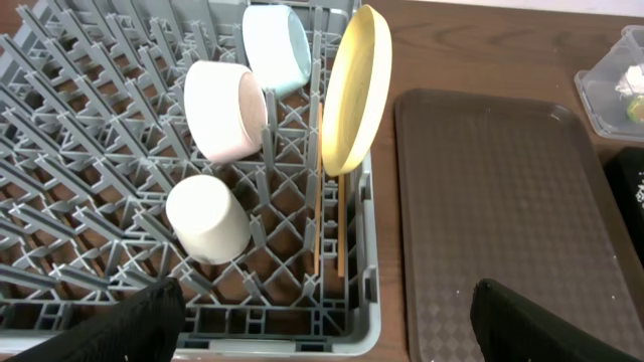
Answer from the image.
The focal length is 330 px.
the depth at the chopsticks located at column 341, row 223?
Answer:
0.389 m
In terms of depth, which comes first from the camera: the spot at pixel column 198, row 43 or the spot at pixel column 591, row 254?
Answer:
the spot at pixel column 591, row 254
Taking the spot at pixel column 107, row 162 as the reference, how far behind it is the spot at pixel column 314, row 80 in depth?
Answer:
0.102 m
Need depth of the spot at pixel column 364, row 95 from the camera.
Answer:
0.364 m
